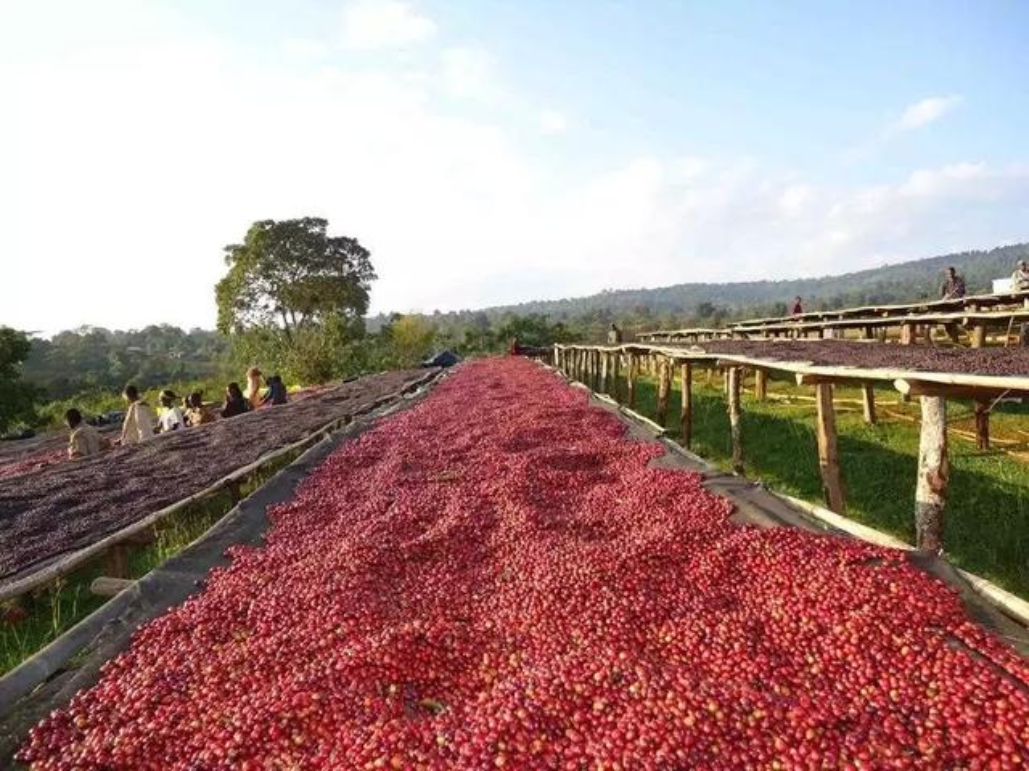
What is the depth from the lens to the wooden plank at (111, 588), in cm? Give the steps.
Edges: (92, 581), (130, 586)
Real span across the view ≈ 27.8 cm
Span in the image = √((130 - 92)² + (586 - 581)²) = 38 px
Focal length ≈ 630 px
Depth = focal length × real span / span in the image = 630 × 27.8 / 38 = 460.9 cm
